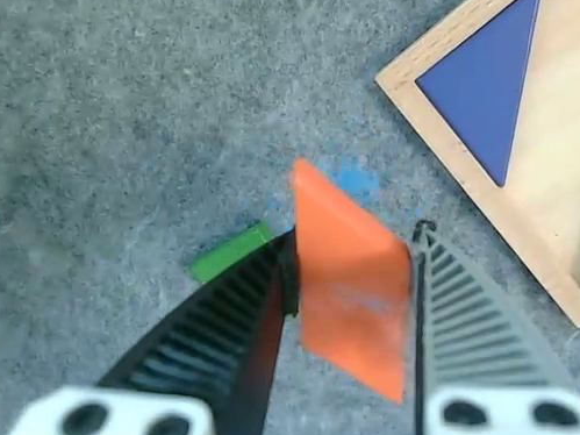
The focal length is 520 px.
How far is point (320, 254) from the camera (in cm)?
11.9
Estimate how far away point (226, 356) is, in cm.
9.0
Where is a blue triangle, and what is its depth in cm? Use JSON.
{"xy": [474, 86], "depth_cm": 17.4}
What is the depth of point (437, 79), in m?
0.176
